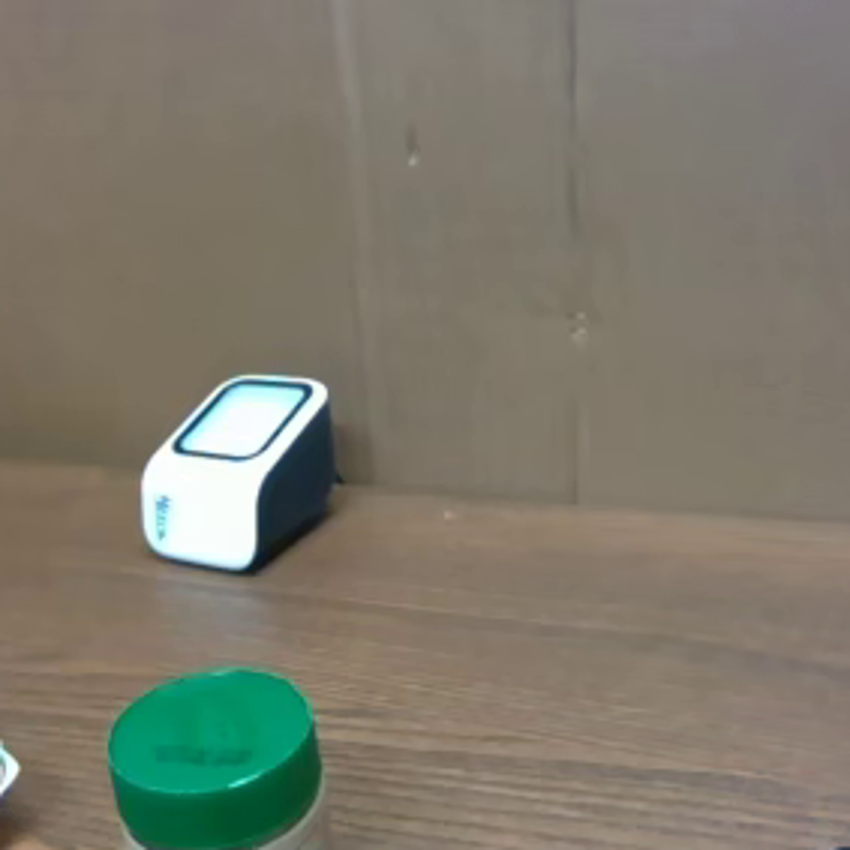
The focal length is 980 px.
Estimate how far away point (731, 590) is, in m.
0.520
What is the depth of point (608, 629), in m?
0.498
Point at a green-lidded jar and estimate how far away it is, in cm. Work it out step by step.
Position in the image: (211, 740)
Edge pixels: (131, 846), (326, 811)
Size in pixels = sqrt((326 - 131)**2 + (846 - 811)**2) = 198 px
Physical size ~ 6.1 cm
Depth = focal length * physical size / size in pixels = 980 * 6.1 / 198 = 30.2 cm
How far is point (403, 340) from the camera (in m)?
0.654
